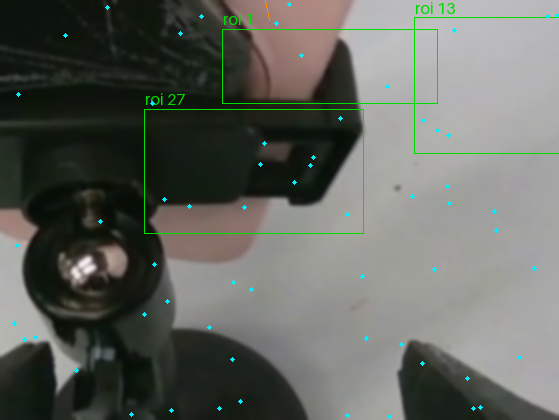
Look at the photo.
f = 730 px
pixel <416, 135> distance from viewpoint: 37.2 centimeters
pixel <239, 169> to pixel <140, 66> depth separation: 2.5 centimeters
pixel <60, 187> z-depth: 13.8 centimeters
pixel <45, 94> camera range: 13.6 centimeters
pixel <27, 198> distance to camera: 14.0 centimeters
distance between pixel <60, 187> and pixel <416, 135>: 26.1 centimeters
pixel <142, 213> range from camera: 14.9 centimeters
